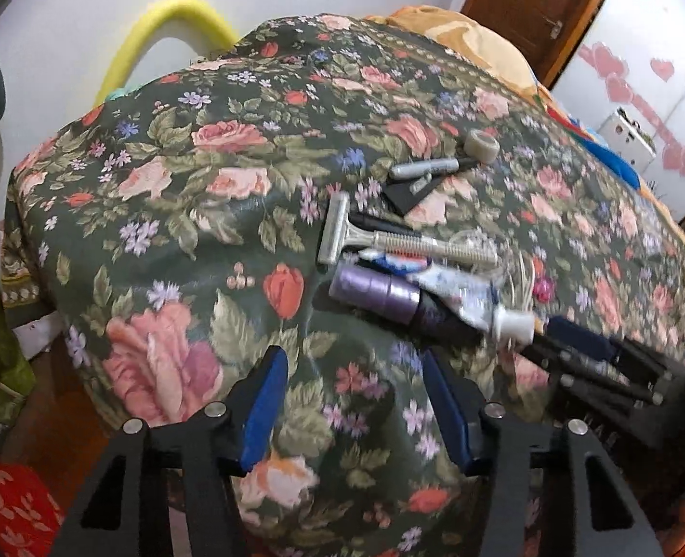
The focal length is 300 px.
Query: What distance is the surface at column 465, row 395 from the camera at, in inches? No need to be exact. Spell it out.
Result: three inches
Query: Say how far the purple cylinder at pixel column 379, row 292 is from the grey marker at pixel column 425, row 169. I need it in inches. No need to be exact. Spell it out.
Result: five inches
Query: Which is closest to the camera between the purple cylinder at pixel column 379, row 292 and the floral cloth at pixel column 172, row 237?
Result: the floral cloth
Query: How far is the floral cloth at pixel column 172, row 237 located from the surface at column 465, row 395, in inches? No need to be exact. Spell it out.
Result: five inches
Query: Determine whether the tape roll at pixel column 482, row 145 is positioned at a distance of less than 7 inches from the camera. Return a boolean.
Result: false
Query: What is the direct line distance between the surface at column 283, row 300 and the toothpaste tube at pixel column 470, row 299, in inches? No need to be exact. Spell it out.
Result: four inches
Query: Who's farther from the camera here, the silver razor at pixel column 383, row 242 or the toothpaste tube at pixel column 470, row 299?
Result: the silver razor
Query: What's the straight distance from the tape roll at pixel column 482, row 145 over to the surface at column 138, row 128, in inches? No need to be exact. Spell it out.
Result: thirteen inches
